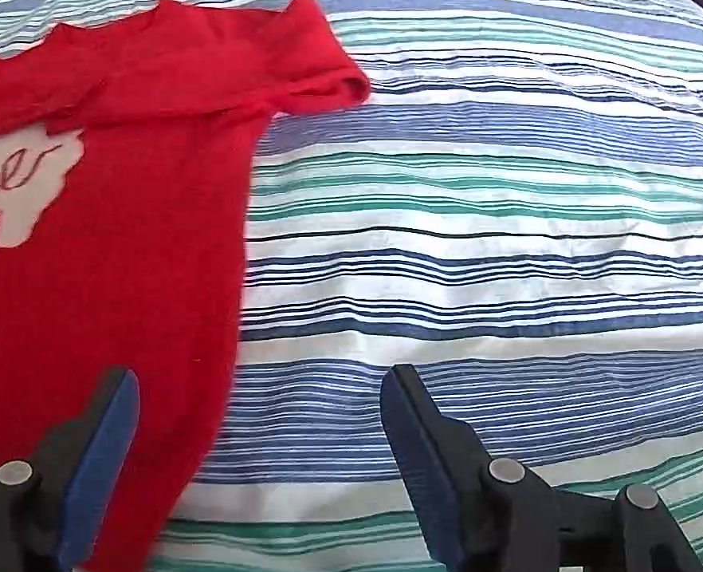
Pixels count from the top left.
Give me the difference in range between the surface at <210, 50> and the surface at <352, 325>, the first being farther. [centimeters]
Around 15.0 cm.

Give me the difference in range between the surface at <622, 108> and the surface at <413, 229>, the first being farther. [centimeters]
Around 8.0 cm.

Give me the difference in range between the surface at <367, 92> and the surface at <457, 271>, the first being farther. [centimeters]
Around 8.9 cm.

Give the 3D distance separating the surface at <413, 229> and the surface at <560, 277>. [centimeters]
Around 7.7 cm.

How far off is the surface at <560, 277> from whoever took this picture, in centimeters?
Around 22.2 cm.

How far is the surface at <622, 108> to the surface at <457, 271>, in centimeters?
Around 22.6 cm.

